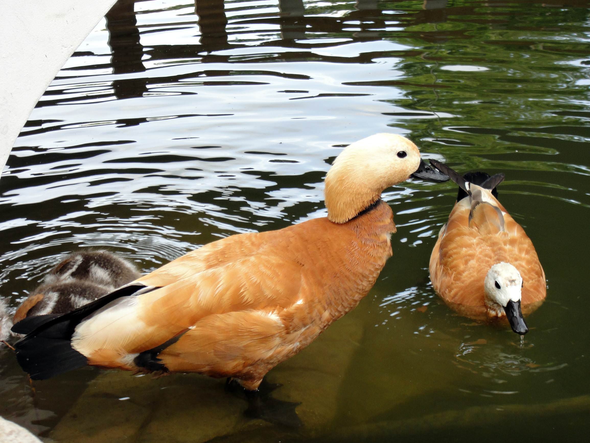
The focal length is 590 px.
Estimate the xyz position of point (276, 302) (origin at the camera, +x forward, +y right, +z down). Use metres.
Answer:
(3.29, -0.11, 0.45)

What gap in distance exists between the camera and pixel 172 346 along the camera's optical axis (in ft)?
10.6

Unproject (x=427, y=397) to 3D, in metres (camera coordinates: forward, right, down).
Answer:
(3.66, 0.82, 1.09)

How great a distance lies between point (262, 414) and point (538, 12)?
1053cm

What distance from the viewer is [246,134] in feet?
23.4

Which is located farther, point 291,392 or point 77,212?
point 77,212

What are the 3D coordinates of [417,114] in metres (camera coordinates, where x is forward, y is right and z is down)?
(7.29, 1.52, -1.32)

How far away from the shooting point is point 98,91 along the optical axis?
8734 millimetres

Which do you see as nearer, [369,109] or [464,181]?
[464,181]

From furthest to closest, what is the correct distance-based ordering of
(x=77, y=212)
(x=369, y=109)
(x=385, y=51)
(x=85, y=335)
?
(x=385, y=51) → (x=369, y=109) → (x=77, y=212) → (x=85, y=335)

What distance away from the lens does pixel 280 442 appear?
3.38 metres

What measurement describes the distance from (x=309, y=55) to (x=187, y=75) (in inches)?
80.1

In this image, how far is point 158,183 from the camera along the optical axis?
6234 mm

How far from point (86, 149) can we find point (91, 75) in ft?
9.68

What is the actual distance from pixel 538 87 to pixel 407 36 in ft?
10.1

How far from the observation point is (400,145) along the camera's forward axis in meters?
3.52

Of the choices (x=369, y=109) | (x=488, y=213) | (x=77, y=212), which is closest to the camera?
(x=488, y=213)

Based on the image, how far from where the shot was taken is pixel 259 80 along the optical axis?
8641 millimetres

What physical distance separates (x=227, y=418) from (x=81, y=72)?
766cm

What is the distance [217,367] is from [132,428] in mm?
672

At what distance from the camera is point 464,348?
13.5ft

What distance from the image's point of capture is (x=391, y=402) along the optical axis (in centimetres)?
363
